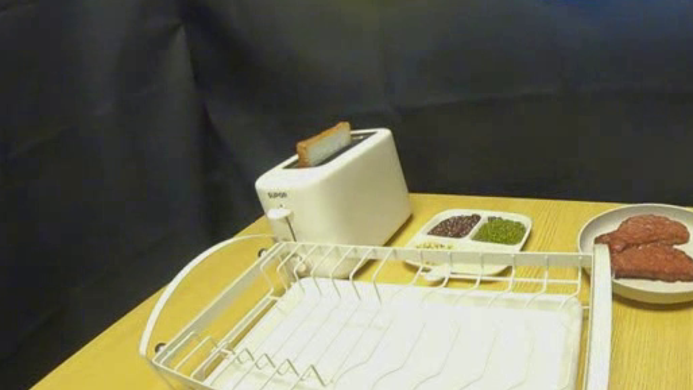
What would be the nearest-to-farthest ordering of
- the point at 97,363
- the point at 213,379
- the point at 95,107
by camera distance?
1. the point at 213,379
2. the point at 97,363
3. the point at 95,107

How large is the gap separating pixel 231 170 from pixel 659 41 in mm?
938

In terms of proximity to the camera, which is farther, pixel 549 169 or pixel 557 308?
pixel 549 169

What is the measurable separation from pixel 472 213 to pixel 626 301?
30.4 cm

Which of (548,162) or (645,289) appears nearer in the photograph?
(645,289)

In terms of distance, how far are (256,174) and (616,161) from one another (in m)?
0.765

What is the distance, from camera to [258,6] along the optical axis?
850 millimetres

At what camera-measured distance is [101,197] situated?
2.823 feet

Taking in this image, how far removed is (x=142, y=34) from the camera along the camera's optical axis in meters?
0.873

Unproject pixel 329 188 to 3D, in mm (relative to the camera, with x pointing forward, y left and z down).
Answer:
(545, 21, -10)

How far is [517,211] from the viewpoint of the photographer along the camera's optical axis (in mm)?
656

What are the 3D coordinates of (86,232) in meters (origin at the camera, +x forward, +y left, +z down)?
(0.840, 0.572, 0.077)

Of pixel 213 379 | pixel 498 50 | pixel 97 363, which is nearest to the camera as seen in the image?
pixel 213 379

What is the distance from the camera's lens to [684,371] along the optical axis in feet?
0.873

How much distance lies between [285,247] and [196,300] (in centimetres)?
22.4

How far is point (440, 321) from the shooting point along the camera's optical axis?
432 millimetres

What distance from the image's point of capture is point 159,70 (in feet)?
3.035

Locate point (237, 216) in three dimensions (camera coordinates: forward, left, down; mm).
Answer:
(1114, 281, 59)

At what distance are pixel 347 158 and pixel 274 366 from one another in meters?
0.312

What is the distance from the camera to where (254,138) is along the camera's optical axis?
99.4 centimetres

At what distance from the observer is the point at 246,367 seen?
444 millimetres

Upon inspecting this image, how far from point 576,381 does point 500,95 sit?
1.698 ft

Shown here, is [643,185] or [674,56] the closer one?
[674,56]
